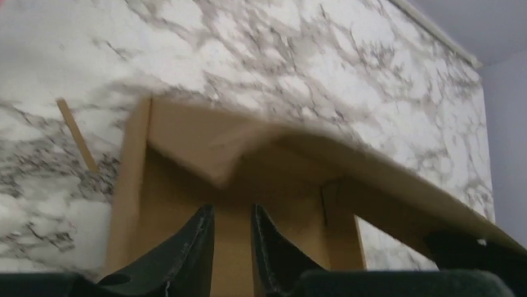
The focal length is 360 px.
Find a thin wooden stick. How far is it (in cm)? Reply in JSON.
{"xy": [61, 103], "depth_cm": 21.7}
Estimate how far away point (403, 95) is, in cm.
48.0
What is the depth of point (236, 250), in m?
0.27
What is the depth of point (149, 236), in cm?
23.8
